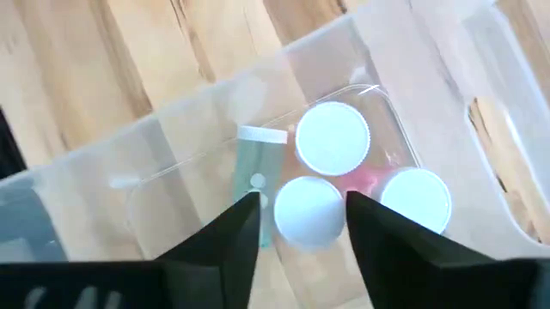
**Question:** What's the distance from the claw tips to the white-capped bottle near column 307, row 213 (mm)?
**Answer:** ~10 millimetres

